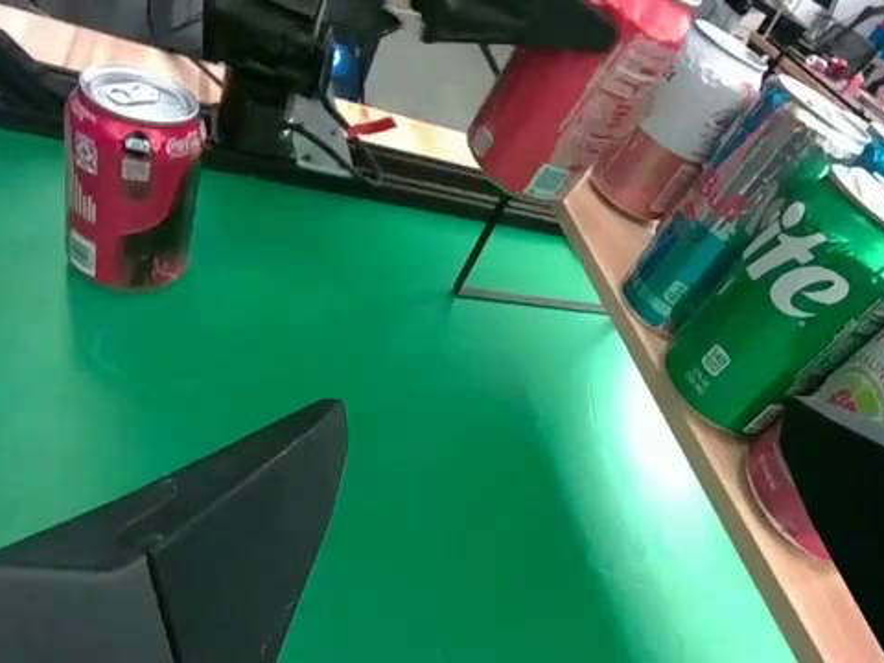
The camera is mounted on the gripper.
If the camera's view of one object were obstructed by the other after lining them up, which would be doing the obstructing, the blue can at pixel (792, 137) or the pink-white can at pixel (645, 174)?
a. the pink-white can
b. the blue can
Answer:
b
Moving at the same steady speed straight from the camera, which could the gripper reach first, the blue can at pixel (792, 137) or the pink-white can at pixel (645, 174)?
a. the pink-white can
b. the blue can
Answer:
b
Should a stitched panorama frame go on the left or right edge to reveal more space on the side of the gripper opposite the green can at pixel (833, 267)?
a. left
b. right
Answer:
a
Would the right arm have the shorter reach to the pink-white can at pixel (645, 174), if arms stood at the photo's left and right edges?
a. yes
b. no
Answer:
a
Would a leftward sideways sweep of the gripper, in the camera's view, be the direction that could clip the pink-white can at pixel (645, 174)?
a. yes
b. no
Answer:
b
Counting sideways only, which of the red Coca-Cola can at pixel (133, 120) or the blue can at pixel (792, 137) sits farther from the left side of the frame?
a. the red Coca-Cola can
b. the blue can
Answer:
b
